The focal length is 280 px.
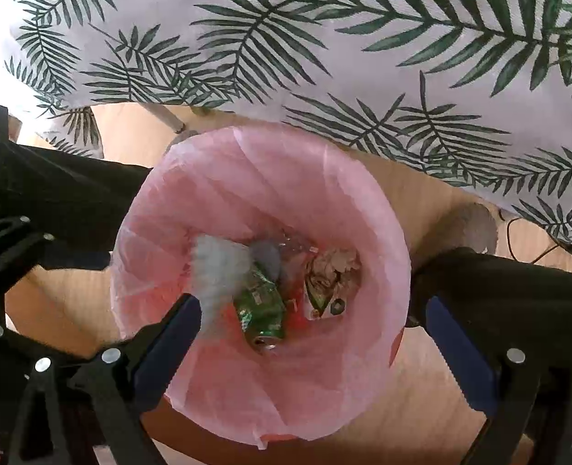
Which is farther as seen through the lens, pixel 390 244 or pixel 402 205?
pixel 402 205

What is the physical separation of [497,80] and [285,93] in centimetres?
12.0

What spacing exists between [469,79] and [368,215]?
143mm

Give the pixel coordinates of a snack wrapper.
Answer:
[324,295]

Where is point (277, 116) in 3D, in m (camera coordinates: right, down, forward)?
(-0.007, -0.082, 0.189)

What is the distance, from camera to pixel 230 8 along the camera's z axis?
0.310ft

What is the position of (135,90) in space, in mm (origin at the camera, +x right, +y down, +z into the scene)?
(-131, -118, 193)

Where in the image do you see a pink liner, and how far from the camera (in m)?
(361, 212), 0.226 m

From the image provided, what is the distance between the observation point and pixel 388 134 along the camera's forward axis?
0.165m

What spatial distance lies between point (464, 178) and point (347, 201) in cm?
10.5

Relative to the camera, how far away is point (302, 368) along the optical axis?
1.026 ft

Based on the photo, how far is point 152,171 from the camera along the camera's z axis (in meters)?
0.262

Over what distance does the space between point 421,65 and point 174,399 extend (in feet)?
1.067

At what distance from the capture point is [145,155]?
0.584 meters

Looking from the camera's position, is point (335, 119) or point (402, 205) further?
point (402, 205)

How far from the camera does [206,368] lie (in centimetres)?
28.6

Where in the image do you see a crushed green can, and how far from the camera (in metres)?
(262, 308), 0.399 metres

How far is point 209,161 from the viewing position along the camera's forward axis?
266 millimetres

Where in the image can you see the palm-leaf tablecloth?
(361,30)

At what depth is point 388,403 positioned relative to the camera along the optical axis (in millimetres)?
452

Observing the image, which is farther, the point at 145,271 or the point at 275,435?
the point at 145,271
